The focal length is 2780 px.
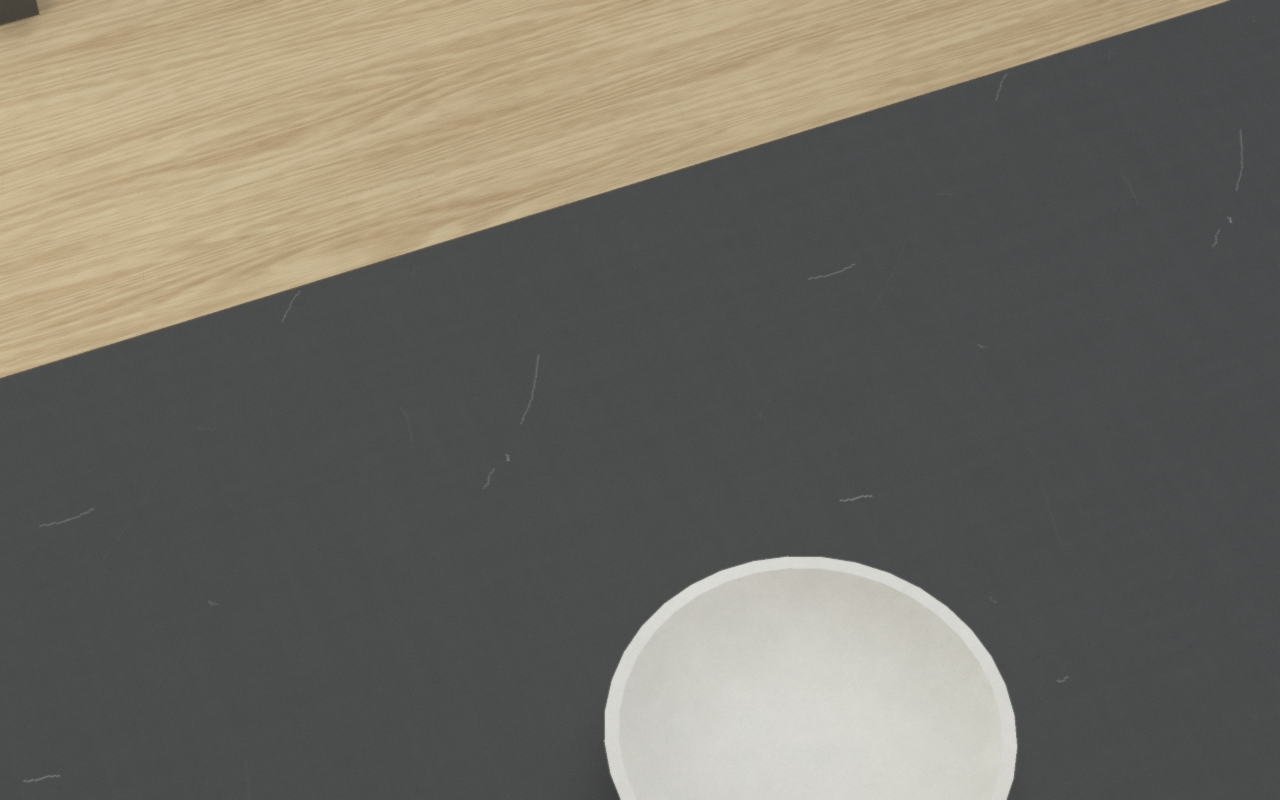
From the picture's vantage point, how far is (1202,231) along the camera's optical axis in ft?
2.281

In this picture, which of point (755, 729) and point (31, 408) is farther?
point (31, 408)

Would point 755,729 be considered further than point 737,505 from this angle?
No

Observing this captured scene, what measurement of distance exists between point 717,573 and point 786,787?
49 mm

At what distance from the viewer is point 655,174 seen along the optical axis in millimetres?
1644

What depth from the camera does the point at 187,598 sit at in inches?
24.67

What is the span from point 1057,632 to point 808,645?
5.8 centimetres

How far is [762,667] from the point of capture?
61.2cm

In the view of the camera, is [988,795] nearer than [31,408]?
Yes

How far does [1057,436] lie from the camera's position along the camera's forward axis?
65.7 cm

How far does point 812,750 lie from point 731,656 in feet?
0.090

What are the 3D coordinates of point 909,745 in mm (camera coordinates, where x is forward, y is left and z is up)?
(601, -58, -75)

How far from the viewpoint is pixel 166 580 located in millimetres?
629

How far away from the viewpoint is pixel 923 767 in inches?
23.53

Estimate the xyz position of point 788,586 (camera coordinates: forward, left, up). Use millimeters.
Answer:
(610, -33, -41)

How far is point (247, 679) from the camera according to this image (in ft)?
2.015

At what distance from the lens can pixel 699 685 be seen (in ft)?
1.989

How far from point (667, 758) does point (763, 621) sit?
3.9cm

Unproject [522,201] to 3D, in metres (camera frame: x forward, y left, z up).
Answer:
(1.630, 0.069, 0.116)

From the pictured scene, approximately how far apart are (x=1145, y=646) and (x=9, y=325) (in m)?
1.062

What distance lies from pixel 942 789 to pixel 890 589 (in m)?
0.045
